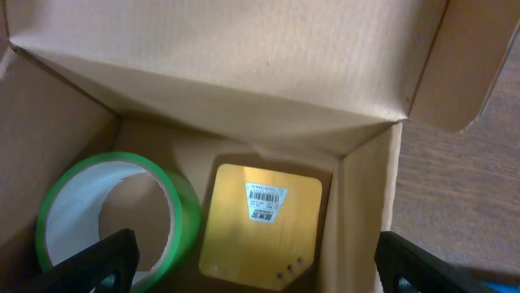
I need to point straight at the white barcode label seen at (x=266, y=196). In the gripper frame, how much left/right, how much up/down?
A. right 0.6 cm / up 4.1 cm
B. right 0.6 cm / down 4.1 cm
B. right 0.6 cm / down 4.1 cm
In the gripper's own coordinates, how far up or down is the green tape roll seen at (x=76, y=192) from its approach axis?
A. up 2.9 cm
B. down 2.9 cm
B. down 2.9 cm
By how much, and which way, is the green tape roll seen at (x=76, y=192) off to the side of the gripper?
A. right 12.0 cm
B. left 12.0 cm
B. left 12.0 cm
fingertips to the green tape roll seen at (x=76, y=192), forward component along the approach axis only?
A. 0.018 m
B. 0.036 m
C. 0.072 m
C. 0.072 m
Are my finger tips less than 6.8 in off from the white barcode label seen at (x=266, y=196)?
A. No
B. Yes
B. Yes
